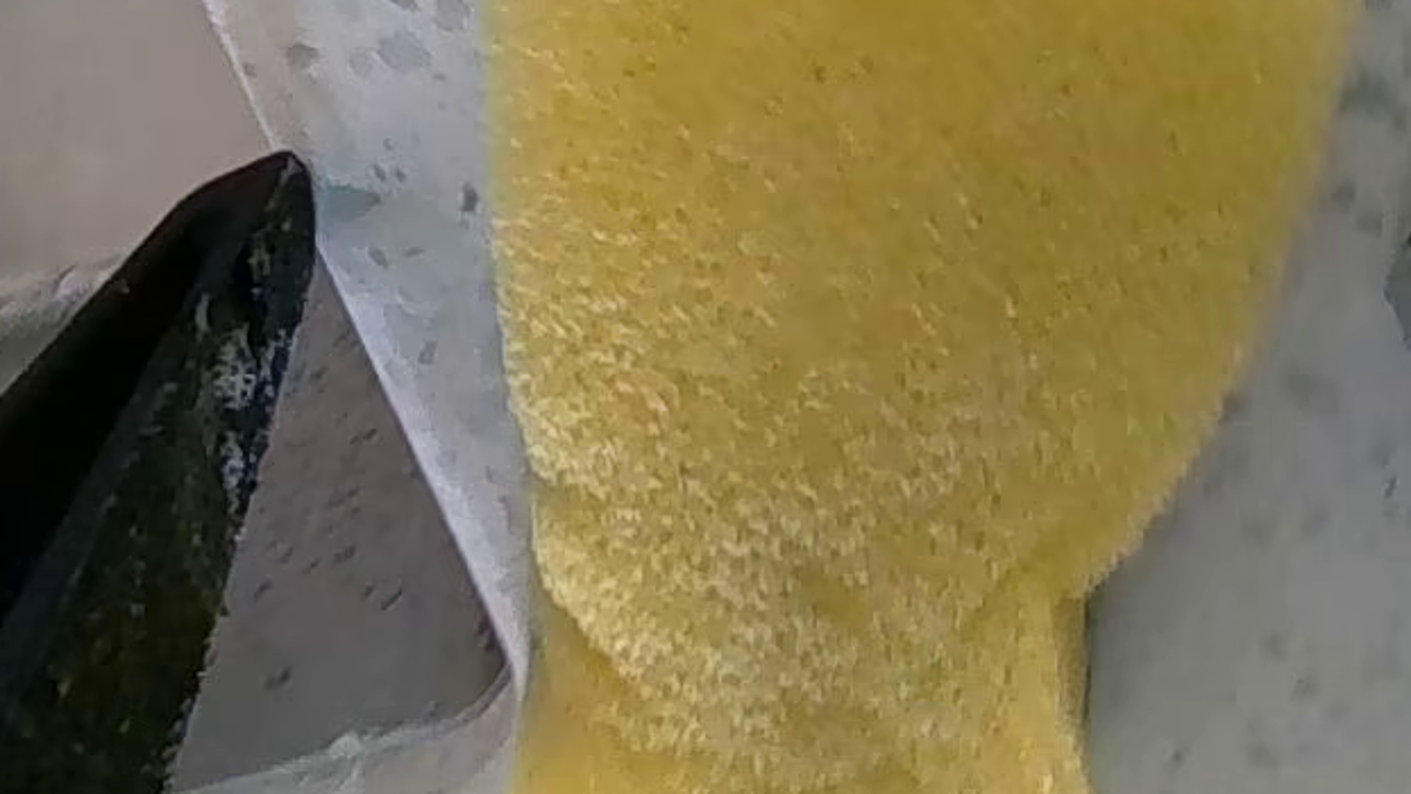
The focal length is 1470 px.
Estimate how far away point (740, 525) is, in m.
0.122
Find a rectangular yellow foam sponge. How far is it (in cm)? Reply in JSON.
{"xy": [915, 53], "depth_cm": 11.3}
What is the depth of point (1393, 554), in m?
0.145
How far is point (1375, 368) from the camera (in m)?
0.138
